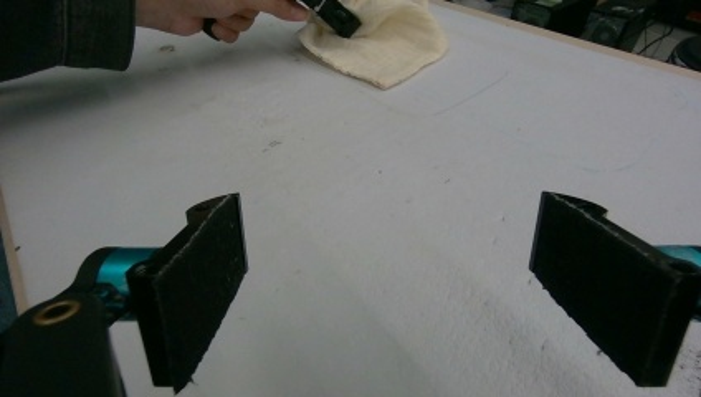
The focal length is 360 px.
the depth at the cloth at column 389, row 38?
Close to 37.9 centimetres.
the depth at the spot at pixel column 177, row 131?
Close to 28.1 centimetres.
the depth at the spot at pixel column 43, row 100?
Close to 32.3 centimetres.
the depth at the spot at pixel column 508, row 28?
Close to 42.4 centimetres.
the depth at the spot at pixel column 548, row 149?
Close to 25.4 centimetres.
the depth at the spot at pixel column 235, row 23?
Close to 34.3 centimetres.
